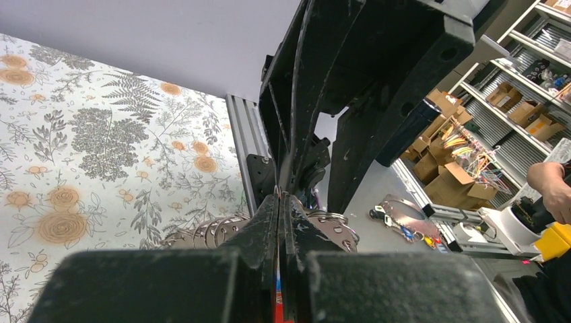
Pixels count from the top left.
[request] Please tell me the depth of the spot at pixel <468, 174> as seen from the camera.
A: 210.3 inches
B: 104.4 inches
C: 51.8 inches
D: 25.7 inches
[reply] B: 104.4 inches
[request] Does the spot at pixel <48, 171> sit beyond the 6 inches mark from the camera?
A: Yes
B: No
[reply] A: Yes
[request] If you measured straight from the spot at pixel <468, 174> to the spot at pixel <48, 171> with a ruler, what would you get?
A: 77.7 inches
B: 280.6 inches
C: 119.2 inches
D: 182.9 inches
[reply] C: 119.2 inches
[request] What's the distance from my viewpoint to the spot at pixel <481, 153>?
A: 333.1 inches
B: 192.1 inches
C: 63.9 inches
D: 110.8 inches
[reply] D: 110.8 inches
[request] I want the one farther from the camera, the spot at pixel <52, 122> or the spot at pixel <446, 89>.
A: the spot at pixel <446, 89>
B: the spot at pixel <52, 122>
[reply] A: the spot at pixel <446, 89>
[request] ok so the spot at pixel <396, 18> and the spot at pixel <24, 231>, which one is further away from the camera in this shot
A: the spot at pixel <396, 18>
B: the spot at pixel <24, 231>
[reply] B: the spot at pixel <24, 231>
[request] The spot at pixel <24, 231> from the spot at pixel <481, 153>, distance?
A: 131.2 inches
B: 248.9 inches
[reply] A: 131.2 inches
